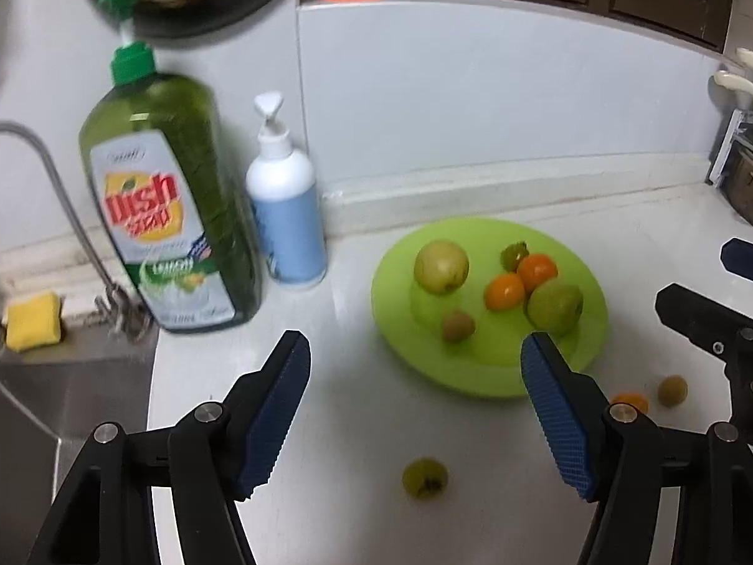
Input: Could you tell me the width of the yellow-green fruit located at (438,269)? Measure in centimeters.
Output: Roughly 4.8 centimeters.
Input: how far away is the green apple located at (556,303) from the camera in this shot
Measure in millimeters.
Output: The camera is 299 millimeters from the green apple located at (556,303).
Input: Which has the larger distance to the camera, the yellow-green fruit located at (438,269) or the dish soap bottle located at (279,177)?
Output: Looks like the yellow-green fruit.
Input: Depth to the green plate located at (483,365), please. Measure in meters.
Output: Estimated at 0.293 meters.
